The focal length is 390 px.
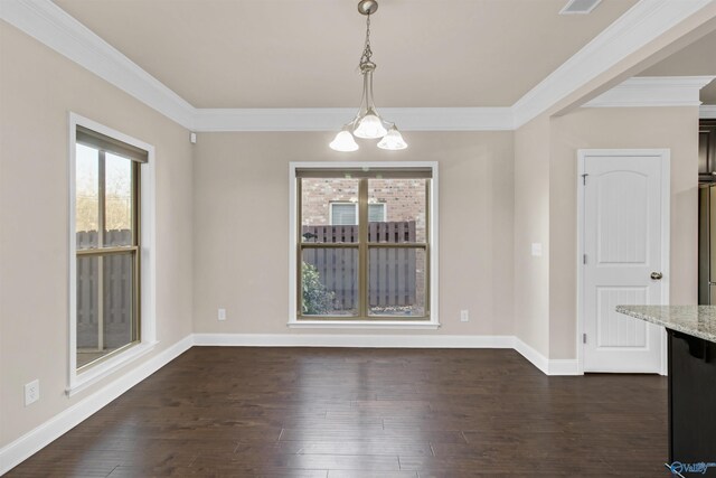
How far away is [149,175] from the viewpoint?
3.69 metres

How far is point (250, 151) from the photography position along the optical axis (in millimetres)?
4566

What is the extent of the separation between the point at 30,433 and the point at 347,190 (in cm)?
343

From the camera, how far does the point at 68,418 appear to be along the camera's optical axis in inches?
105

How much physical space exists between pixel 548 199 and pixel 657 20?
165 centimetres

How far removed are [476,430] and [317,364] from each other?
1.77 meters

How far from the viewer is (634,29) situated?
254 cm

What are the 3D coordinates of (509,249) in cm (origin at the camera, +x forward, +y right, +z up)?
(452, 173, -12)

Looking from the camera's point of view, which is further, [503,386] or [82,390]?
[503,386]

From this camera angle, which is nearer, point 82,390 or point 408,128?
point 82,390

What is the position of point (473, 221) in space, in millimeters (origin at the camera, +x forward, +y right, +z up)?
(4516, 1325, 205)

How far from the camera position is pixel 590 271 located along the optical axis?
3.69 metres

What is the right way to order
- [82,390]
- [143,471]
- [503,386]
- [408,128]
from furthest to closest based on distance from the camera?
[408,128]
[503,386]
[82,390]
[143,471]

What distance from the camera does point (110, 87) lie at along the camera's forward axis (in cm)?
311

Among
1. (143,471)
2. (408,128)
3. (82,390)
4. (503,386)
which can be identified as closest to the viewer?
(143,471)

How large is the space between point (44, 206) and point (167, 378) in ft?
6.18

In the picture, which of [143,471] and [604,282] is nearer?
[143,471]

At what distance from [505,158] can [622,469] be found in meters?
3.18

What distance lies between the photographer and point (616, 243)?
144 inches

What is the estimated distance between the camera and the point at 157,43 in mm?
2904

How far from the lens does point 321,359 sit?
4105mm

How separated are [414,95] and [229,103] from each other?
197 cm

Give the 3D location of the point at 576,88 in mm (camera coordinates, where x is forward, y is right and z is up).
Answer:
(3248, 1801, 1234)
